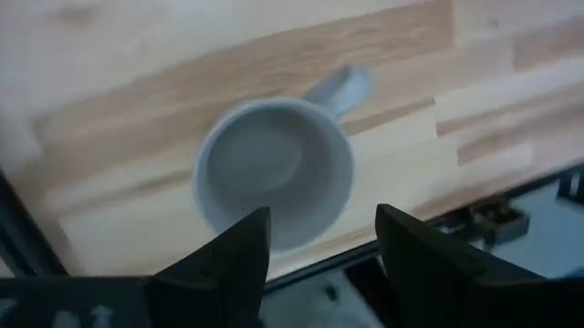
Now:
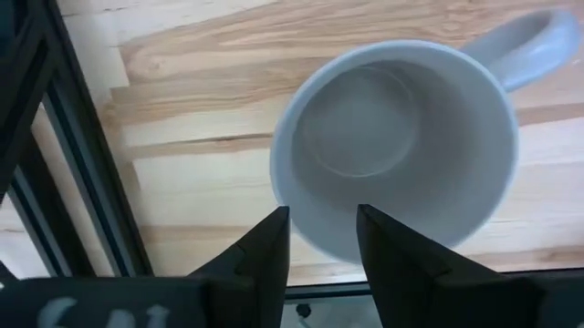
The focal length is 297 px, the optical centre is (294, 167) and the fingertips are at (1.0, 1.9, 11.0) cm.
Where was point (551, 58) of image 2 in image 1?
[359, 92]
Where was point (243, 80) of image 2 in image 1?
[154, 132]
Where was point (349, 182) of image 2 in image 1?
[259, 195]
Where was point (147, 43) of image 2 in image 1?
[57, 113]
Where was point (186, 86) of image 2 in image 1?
[102, 144]
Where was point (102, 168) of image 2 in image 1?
[26, 231]
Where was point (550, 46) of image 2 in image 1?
[355, 86]
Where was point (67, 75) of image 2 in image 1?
out of view
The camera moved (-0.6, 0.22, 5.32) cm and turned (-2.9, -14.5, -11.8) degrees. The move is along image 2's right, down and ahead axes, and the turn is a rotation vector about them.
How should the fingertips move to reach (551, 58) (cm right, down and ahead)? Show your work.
Same point in image 1: (359, 92)
Lens distortion: small
With the camera's turn undone = (359, 92) rotated by (2.9, 14.5, 11.8) degrees = (463, 92)
Parallax in x = 463 - 551 = -88 px
Pixels from centre = 463 - 294 = 169 px
Depth = (focal length * move right - pixels from centre * move ahead) / parallax = (297 * (-0.6) - 169 * 5.32) / (-88) = (-178.2 - 899.08) / (-88) = -1077.28 / (-88) = 12.2 cm
Right of the camera ≈ 10.7 cm
Down from the camera ≈ -4.6 cm
From the fingertips = (right, down, depth) - fingertips = (10.7, -4.6, 12.2) - (1.0, 1.9, 11.0) = (9.7, -6.5, 1.2) cm
If I closed now, would that point be between the fingertips? no
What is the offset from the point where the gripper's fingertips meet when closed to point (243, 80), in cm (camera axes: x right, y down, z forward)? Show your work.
Same point in image 1: (154, 132)
Lens distortion: small
With the camera's turn undone = (154, 132) rotated by (2.9, 14.5, 11.8) degrees = (247, 101)
Parallax in y = 101 - 80 = 21 px
Pixels from centre = 101 - 167 = -66 px
Depth = (focal length * move down - pixels from centre * move ahead) / parallax = (297 * 0.22 - (-66) * 5.32) / 21 = (65.34 - (-351.12)) / 21 = 416.46 / 21 = 19.8 cm
Right of the camera = (x - centre x) * depth / focal length = (243 - 294) * 19.8 / 297 = -3.4 cm
Down from the camera = (y - centre y) * depth / focal length = (80 - 167) * 19.8 / 297 = -5.8 cm
From the fingertips = (right, down, depth) - fingertips = (-3.4, -5.8, 19.8) - (1.0, 1.9, 11.0) = (-4.4, -7.7, 8.8) cm
If I closed now, would that point be between the fingertips? no
